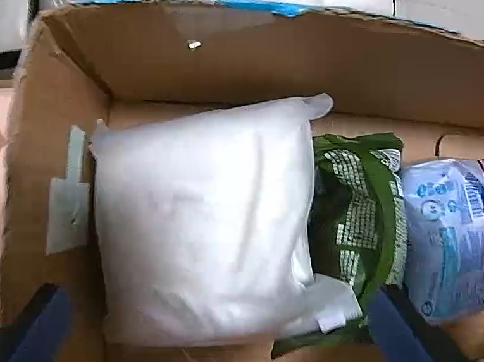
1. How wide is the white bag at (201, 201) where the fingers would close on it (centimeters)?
about 8.5 centimeters
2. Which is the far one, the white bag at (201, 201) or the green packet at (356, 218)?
the green packet
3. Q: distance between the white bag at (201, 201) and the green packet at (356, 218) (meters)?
about 0.076 meters
